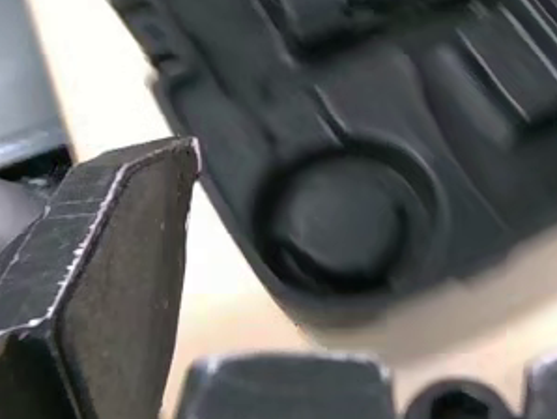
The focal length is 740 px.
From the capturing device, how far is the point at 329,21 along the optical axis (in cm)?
26.2

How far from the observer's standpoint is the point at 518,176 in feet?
0.77

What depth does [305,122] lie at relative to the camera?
0.25 m

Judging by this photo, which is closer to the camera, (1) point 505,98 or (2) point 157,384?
(2) point 157,384

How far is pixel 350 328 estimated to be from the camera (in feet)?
0.69

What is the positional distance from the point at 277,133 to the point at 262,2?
0.207 ft

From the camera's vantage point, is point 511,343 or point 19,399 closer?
point 19,399

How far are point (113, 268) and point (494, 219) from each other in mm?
167

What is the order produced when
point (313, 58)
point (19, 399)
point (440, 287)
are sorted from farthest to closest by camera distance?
point (313, 58) → point (440, 287) → point (19, 399)

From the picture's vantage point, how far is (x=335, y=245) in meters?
0.22

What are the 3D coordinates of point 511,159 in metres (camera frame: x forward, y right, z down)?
(0.239, 0.077, -0.016)

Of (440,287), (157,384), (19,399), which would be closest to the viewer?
(19,399)

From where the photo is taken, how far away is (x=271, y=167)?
0.24 meters

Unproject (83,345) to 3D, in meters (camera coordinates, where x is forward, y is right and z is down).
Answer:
(0.065, -0.016, 0.011)

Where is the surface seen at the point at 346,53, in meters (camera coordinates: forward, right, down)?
(0.266, 0.025, -0.057)

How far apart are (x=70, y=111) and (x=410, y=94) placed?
4.80 inches

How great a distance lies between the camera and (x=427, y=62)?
253mm

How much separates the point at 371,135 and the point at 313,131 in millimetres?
20

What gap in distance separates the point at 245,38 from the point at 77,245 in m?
0.22

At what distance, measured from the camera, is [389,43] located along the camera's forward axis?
262 millimetres

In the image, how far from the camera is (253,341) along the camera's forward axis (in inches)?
9.07

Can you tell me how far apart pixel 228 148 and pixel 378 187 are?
0.05 metres

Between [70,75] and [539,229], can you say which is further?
[70,75]
